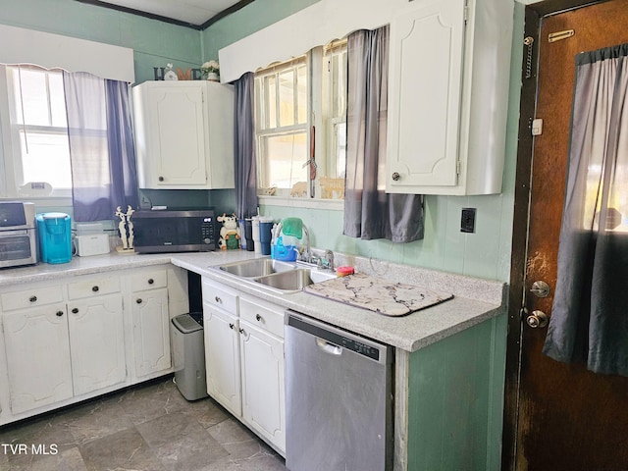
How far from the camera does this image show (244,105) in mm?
3047

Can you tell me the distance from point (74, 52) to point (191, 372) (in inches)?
92.8

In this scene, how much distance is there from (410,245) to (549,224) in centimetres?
67

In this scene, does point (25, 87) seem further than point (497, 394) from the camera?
Yes

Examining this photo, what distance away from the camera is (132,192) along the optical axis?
3.28m

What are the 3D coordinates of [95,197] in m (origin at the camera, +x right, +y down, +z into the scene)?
(-1.63, -0.28, 3.09)

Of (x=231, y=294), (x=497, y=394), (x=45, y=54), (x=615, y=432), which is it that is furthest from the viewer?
(x=45, y=54)

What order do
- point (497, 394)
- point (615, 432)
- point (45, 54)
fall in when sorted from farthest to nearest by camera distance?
1. point (45, 54)
2. point (497, 394)
3. point (615, 432)

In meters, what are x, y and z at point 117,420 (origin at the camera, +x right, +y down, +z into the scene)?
(-1.22, 1.15, 2.57)

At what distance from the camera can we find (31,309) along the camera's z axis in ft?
8.00

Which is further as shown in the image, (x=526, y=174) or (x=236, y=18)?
(x=236, y=18)

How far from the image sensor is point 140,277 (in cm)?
282

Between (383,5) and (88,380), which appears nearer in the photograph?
(383,5)

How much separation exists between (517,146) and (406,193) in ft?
1.68

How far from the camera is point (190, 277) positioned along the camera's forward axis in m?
3.14

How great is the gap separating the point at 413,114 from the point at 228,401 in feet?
6.37

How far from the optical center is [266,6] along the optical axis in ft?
9.48

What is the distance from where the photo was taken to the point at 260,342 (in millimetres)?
2154

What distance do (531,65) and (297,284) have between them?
164 cm

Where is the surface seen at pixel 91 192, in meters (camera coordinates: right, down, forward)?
(-1.65, -0.32, 3.07)

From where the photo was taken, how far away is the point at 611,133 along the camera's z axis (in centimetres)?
139

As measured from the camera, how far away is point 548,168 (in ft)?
5.33

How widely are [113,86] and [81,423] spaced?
2.35 meters
